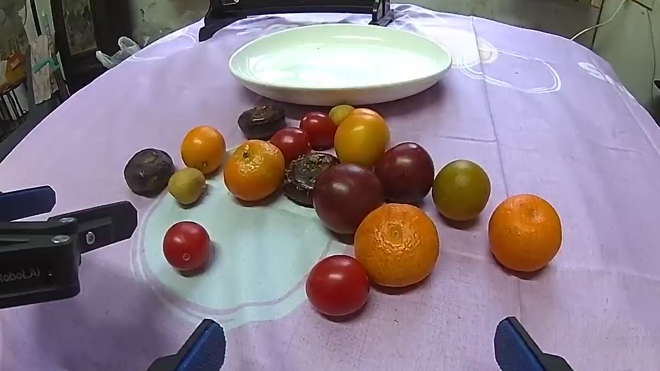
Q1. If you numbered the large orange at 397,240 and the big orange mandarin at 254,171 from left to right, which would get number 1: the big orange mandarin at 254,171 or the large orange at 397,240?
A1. the big orange mandarin

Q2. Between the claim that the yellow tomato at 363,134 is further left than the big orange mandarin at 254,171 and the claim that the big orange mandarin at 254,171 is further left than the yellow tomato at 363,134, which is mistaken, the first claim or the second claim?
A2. the first claim

